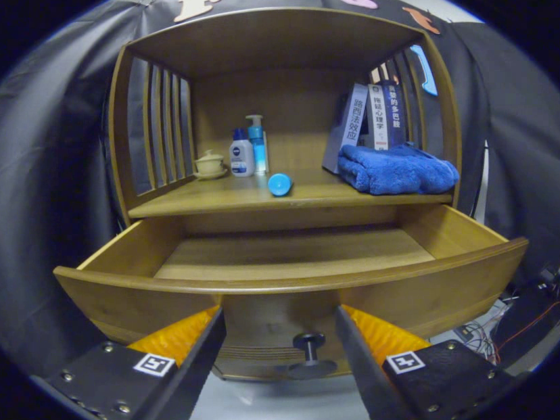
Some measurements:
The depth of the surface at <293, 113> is 565 millimeters.
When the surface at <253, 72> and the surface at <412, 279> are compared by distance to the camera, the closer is the surface at <412, 279>.
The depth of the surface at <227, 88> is 542 millimeters.
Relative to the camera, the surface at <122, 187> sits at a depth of 294 millimeters.
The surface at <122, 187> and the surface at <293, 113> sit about 478 millimeters from each other.
